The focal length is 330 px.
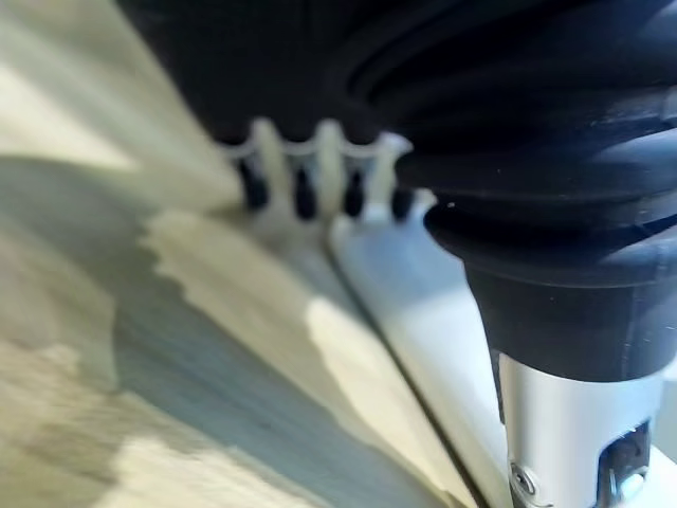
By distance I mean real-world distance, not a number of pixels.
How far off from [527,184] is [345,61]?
0.147ft

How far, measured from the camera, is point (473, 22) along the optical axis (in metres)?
0.053

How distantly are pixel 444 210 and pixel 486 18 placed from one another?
0.039 m

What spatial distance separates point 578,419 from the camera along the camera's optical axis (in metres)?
0.087

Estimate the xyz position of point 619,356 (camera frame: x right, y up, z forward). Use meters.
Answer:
(0.062, -0.019, 0.075)

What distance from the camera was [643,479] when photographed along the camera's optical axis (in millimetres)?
107

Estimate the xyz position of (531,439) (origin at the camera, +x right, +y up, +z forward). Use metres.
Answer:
(0.055, -0.049, 0.098)

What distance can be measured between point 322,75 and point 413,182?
0.108 ft

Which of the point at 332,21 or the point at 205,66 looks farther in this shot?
the point at 205,66

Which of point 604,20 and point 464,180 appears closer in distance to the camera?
point 604,20

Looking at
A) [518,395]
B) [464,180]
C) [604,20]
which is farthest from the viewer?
[518,395]

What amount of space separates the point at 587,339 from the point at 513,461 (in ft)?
0.233

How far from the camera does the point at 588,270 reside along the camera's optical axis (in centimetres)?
6.0

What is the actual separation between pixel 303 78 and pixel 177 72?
47 mm

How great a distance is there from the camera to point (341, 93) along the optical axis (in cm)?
8.1

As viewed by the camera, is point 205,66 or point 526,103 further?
point 205,66

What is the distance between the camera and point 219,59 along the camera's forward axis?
0.092 meters

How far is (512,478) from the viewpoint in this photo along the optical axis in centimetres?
13.3

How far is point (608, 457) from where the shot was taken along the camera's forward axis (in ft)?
0.300

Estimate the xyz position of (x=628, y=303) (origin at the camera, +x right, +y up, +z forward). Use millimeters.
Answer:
(58, -6, 68)

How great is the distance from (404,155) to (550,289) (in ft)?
0.146

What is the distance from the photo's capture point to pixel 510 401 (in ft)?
0.328

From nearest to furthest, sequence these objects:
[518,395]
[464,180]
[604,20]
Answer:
[604,20] → [464,180] → [518,395]
